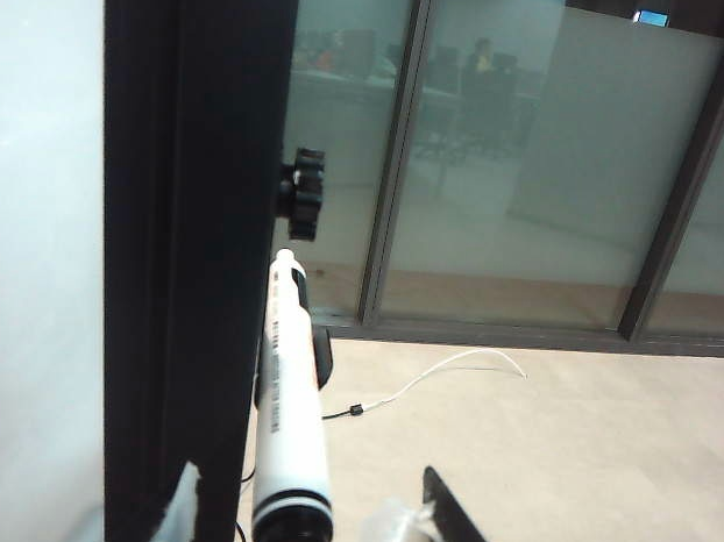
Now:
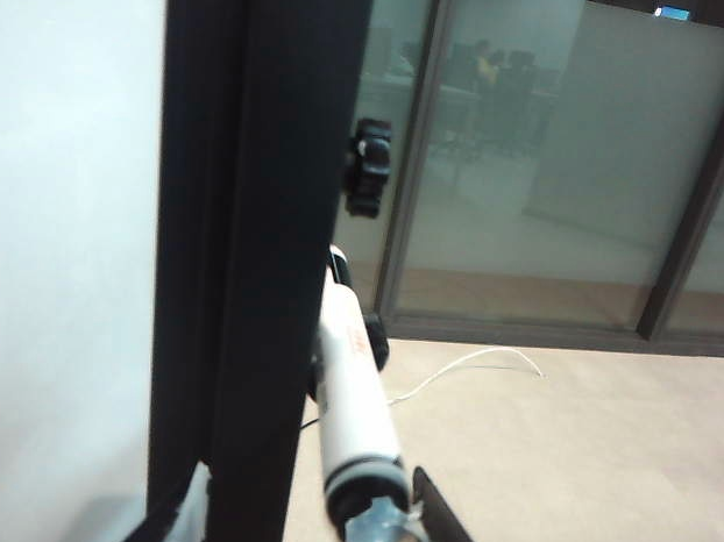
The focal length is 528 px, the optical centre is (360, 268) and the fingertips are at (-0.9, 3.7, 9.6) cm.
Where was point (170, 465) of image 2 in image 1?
[124, 477]
